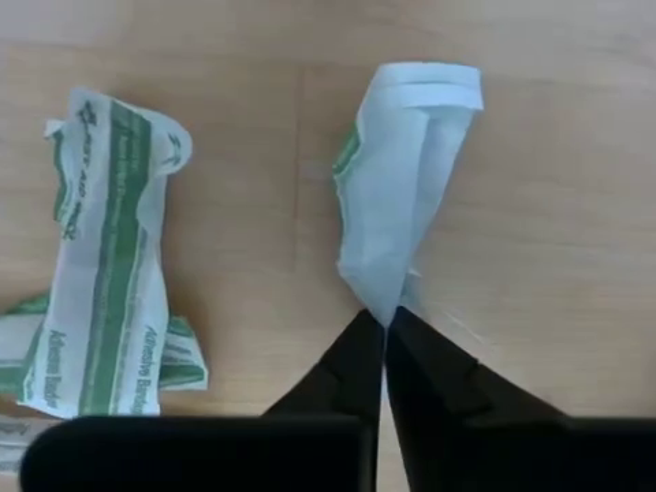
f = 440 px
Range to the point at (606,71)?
8.5 centimetres
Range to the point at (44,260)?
10.1 centimetres
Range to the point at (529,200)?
9.9 centimetres
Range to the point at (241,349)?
12.0 centimetres
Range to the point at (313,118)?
8.7 centimetres
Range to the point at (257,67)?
8.1 centimetres
